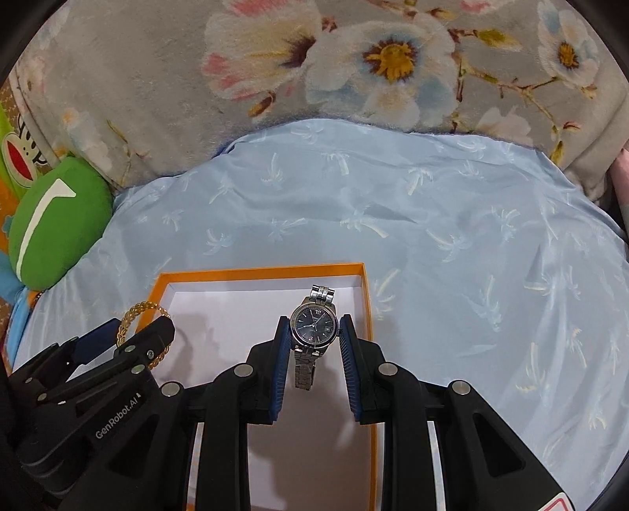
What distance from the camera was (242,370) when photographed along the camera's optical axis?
0.074 meters

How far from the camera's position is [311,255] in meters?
0.250

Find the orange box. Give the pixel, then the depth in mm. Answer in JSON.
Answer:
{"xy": [260, 272], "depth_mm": 210}

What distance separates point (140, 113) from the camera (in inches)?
10.76

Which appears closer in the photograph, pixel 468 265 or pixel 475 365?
pixel 475 365

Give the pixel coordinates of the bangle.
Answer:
(136, 315)

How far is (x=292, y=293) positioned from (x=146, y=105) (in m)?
0.394

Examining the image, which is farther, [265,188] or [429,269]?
[265,188]

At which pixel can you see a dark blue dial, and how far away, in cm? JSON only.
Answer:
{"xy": [313, 325], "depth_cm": 11.4}

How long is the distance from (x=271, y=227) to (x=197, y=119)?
24.4cm

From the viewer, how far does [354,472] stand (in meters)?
0.118

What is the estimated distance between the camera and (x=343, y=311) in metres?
0.202

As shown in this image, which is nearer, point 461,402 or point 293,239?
point 461,402

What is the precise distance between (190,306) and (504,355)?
30.0 cm

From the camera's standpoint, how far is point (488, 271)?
0.653 feet

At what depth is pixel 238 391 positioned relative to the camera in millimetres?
65

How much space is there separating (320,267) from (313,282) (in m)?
0.019

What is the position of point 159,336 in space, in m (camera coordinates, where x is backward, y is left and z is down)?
(-0.124, 0.098, 0.045)

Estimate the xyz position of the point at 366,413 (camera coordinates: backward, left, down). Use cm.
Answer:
(-6.1, -1.5, 4.4)

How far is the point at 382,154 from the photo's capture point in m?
0.281
